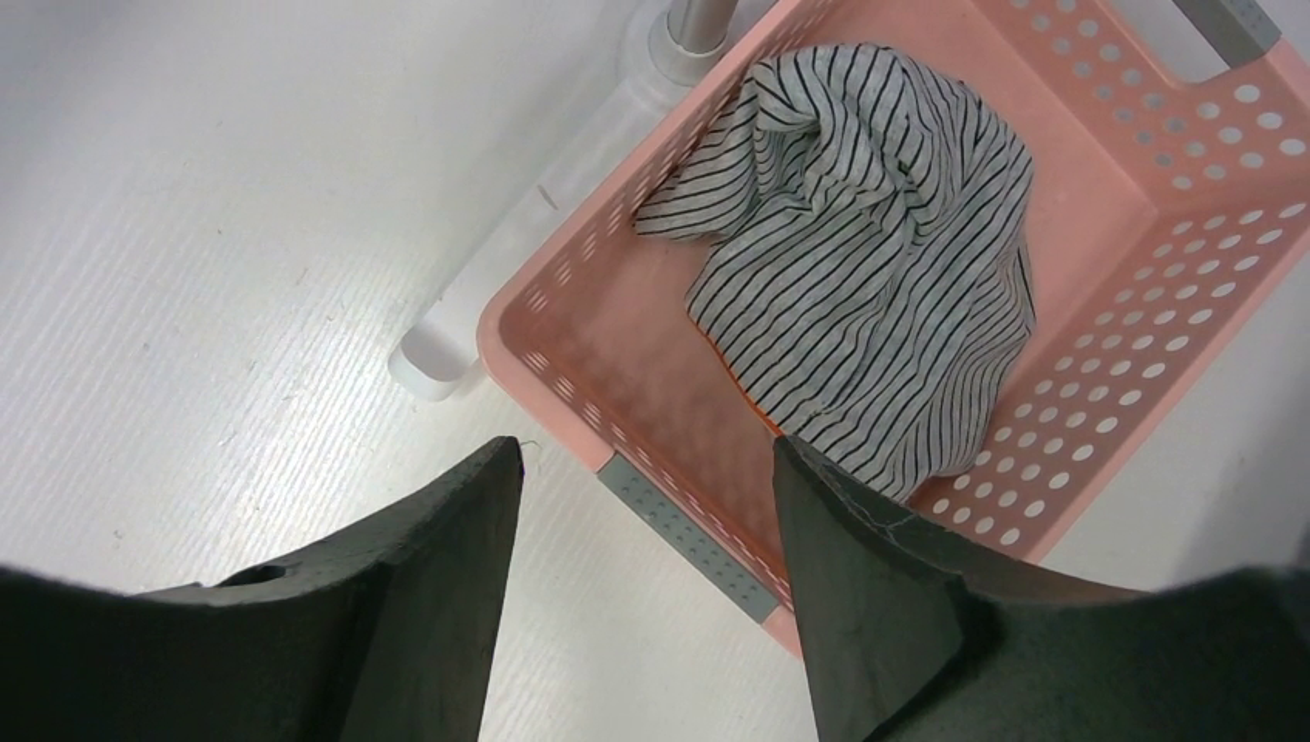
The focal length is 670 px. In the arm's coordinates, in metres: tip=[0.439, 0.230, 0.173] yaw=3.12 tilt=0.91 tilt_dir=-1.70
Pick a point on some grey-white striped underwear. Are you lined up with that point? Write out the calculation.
Grey-white striped underwear: at (853, 181)
Going straight down, the gripper lands at: (607, 421)
Gap right in the picture ≈ 0.085 m
Gap up in the picture ≈ 0.087 m
Picture right, in the arm's axes = (cos(yaw), sin(yaw)) = (cos(3.12), sin(3.12)) = (-1.000, 0.022)
Picture up, in the arm's axes = (-sin(yaw), cos(yaw)) = (-0.022, -1.000)
Move = gap right × picture right + gap up × picture up = 0.085 × (-1.000, 0.022) + 0.087 × (-0.022, -1.000) = (-0.087, -0.085) m
Target = tip + move = (0.439, 0.230) + (-0.087, -0.085) = (0.352, 0.145) m
Length of the move = √((-0.087)² + (-0.085)²) = 0.122 m
Lined up (within 0.02 m)? 0.122 ≥ 0.02, so no
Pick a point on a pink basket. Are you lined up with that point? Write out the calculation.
Pink basket: at (1167, 217)
Going straight down, the gripper lands at: (607, 421)
Gap right in the picture ≈ 0.280 m
Gap up in the picture ≈ 0.099 m
Picture right, in the arm's axes = (cos(yaw), sin(yaw)) = (cos(3.12), sin(3.12)) = (-1.000, 0.022)
Picture up, in the arm's axes = (-sin(yaw), cos(yaw)) = (-0.022, -1.000)
Move = gap right × picture right + gap up × picture up = 0.280 × (-1.000, 0.022) + 0.099 × (-0.022, -1.000) = (-0.282, -0.093) m
Target = tip + move = (0.439, 0.230) + (-0.282, -0.093) = (0.157, 0.137) m
Length of the move = √((-0.282)² + (-0.093)²) = 0.297 m
Lined up (within 0.02 m)? 0.297 ≥ 0.02, so no
